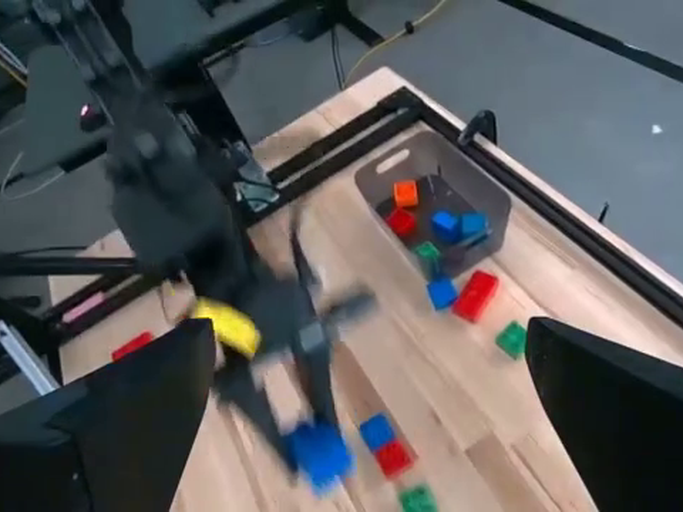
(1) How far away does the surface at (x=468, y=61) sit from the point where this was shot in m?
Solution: 2.20 metres
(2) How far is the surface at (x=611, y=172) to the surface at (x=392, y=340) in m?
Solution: 1.45 metres
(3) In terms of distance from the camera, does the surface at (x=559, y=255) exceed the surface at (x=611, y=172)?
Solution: no
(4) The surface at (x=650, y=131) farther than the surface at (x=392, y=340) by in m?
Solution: 1.11 metres
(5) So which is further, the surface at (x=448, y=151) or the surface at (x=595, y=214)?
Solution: the surface at (x=595, y=214)
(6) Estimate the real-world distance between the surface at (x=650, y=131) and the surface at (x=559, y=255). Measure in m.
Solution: 1.47 metres
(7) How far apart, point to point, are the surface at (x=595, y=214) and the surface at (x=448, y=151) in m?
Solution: 1.13 metres
